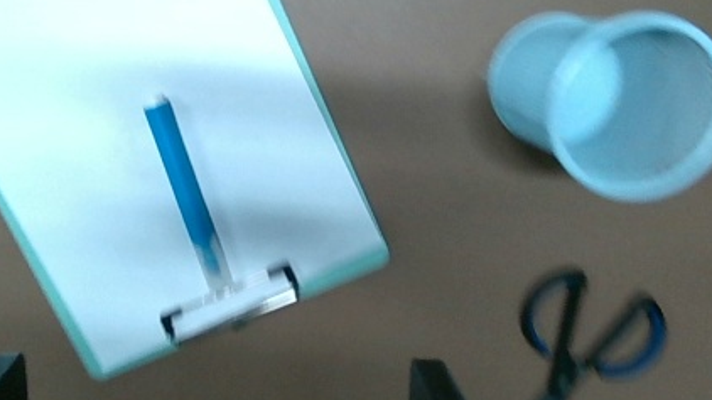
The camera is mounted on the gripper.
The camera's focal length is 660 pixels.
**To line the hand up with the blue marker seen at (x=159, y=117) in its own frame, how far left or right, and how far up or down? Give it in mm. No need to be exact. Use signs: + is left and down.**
[+53, -44]

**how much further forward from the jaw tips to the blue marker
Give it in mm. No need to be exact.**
245

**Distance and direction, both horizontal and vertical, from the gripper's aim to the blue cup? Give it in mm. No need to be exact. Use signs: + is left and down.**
[-230, -58]

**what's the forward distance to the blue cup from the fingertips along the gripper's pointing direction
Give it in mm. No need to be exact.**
231

